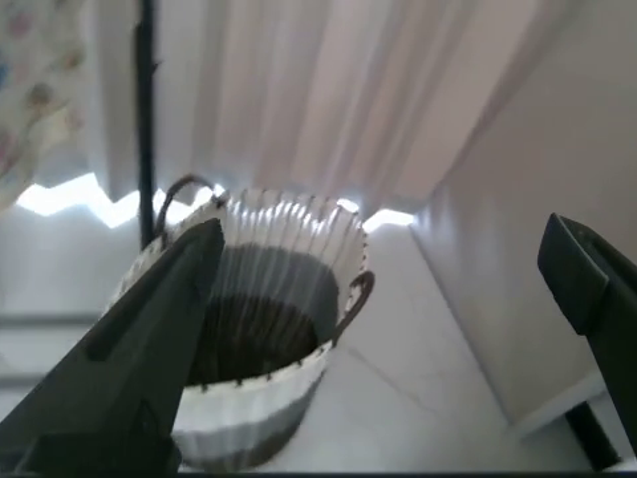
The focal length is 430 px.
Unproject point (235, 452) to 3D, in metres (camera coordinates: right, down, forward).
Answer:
(-0.142, 0.367, 0.742)

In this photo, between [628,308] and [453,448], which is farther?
[453,448]

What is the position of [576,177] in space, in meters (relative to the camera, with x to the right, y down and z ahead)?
(0.656, -0.157, 1.029)

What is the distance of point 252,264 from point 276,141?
51.1cm

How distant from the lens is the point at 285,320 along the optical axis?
3.440ft

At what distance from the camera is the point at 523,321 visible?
3.674ft

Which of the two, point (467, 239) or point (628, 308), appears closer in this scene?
point (628, 308)

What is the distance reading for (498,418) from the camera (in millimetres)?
1143

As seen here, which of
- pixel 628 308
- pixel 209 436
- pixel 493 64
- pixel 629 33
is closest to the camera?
pixel 628 308

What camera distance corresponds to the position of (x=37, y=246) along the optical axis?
1.14 m

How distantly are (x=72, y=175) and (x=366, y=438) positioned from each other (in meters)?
1.11

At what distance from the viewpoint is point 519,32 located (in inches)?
44.15

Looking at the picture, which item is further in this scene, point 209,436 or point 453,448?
point 453,448

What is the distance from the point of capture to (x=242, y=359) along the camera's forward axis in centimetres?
105.4

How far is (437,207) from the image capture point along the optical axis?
1506 mm

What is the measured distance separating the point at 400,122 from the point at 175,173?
0.72 meters

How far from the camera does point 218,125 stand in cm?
126.1

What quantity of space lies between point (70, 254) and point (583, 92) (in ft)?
4.57

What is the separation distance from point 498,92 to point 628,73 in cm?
37.4

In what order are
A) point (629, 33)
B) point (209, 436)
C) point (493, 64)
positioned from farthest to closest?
point (493, 64), point (629, 33), point (209, 436)

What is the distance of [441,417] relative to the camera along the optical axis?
1099mm

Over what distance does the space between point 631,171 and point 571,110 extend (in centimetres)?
24.7

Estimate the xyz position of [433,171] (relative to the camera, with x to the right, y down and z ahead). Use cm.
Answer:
(41.0, -23.9, 149.0)
